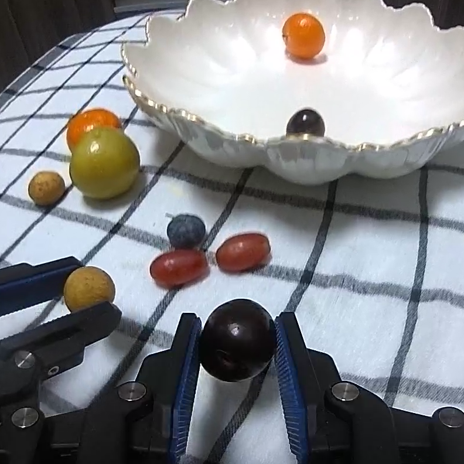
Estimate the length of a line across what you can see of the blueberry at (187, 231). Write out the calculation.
Physical span ≈ 2.2 cm
Edges: (167, 231), (205, 231)
Span in the image = 205 - 167 = 38 px
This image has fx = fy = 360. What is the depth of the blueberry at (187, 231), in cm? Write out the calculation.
Depth = focal length × physical span / span in the image = 360 × 2.2 / 38 = 20.8 cm
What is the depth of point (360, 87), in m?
0.293
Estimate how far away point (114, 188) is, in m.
0.221
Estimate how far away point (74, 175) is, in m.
0.215
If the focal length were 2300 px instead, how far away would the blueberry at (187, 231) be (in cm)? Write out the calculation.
Depth = focal length × physical span / span in the image = 2300 × 2.2 / 38 = 133.2 cm
